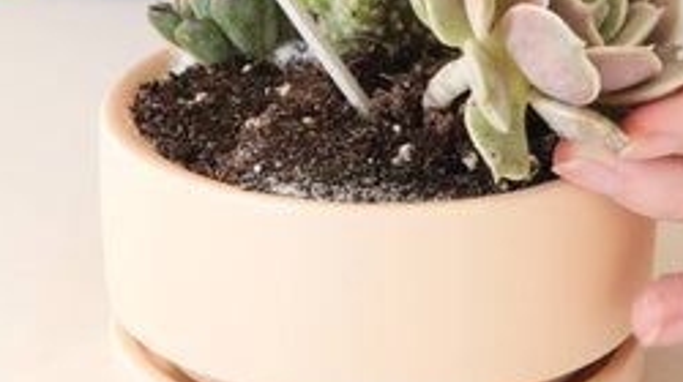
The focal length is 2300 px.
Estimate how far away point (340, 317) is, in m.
0.526
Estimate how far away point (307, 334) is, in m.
0.529
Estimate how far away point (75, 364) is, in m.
0.591
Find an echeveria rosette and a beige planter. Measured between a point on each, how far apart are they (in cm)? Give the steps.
Echeveria rosette: at (547, 20), depth ≈ 49.4 cm
Beige planter: at (364, 315), depth ≈ 52.6 cm
Offset in the image plane ≈ 7.9 cm
Depth offset = 52.6 - 49.4 = 3.2 cm
Total distance = sqrt(offset in the image plane^2 + depth offset^2) = sqrt(7.9^2 + 3.2^2) = 8.5 cm
